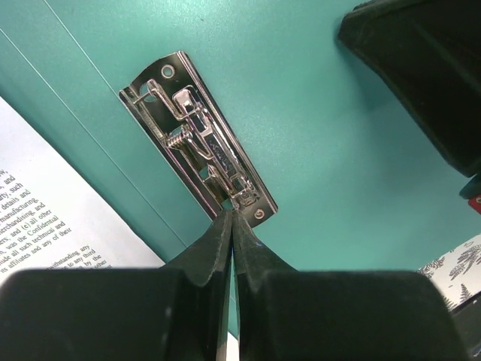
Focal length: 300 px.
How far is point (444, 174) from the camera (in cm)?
17.9
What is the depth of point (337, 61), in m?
0.14
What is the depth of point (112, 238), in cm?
15.5
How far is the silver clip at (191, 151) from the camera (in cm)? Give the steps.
True span ≈ 3.3 cm
Opposite edges: (171, 164), (230, 128)
Apparent span = √((230 - 171)² + (164 - 128)²) = 69 px
Distance = focal length · true span / apparent span = 300 · 3.3 / 69 = 14.3 cm
